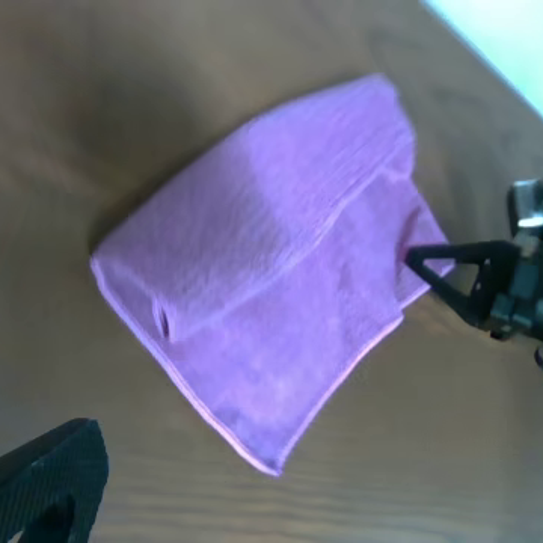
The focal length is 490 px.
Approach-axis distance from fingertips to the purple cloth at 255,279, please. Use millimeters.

202 millimeters.

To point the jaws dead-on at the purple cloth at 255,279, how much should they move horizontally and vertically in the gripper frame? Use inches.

Left by 1.7 inches; down by 2.6 inches.

